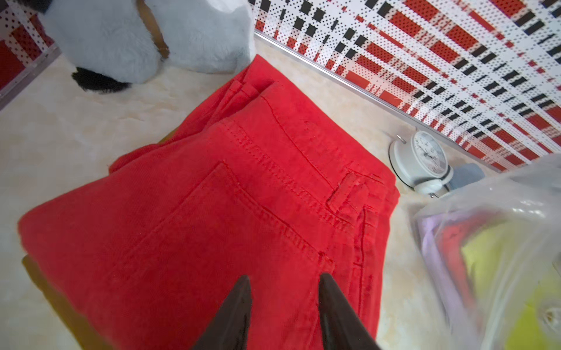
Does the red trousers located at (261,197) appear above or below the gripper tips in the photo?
Above
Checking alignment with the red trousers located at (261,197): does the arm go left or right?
Left
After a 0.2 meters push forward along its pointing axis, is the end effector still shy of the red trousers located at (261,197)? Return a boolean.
False
